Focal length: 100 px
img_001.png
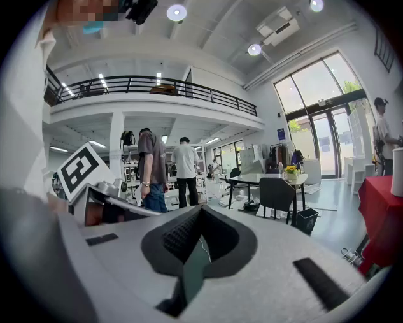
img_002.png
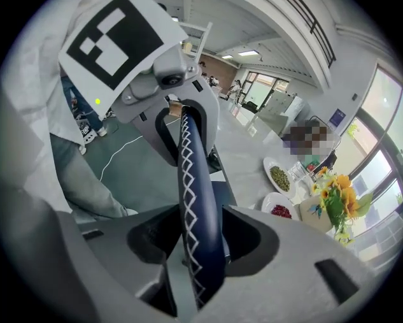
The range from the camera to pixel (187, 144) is 0.09 m.
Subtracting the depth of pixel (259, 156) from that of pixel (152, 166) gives 0.67 m.
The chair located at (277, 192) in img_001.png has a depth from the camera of 0.88 m.
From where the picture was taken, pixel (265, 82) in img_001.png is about 3.34 m away.
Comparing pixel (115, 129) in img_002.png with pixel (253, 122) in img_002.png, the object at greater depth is pixel (115, 129) in img_002.png.
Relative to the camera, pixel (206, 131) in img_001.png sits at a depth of 4.39 m.
